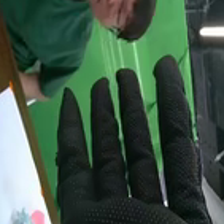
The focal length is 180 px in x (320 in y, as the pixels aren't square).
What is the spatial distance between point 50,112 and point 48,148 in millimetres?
152

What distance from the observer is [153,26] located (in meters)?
1.472

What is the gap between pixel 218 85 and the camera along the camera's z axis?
2.374 meters

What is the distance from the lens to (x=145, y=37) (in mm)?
1471

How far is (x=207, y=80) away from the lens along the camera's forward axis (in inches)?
101.09

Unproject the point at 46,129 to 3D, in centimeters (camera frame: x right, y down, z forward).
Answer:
(-46.9, 7.2, 135.0)

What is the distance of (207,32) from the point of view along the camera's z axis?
222.7cm

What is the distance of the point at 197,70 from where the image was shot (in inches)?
107.41

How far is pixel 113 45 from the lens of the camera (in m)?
1.457

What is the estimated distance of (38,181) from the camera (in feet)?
1.431

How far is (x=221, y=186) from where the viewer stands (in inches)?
116.38

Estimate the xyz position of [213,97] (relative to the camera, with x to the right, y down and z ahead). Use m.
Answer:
(1.491, -0.119, 2.500)

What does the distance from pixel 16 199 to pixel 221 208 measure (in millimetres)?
3428

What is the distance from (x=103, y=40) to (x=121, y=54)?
0.505ft

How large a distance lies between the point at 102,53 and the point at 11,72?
107.2 cm

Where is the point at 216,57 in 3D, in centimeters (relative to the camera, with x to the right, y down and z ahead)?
(142.3, -41.4, 231.2)
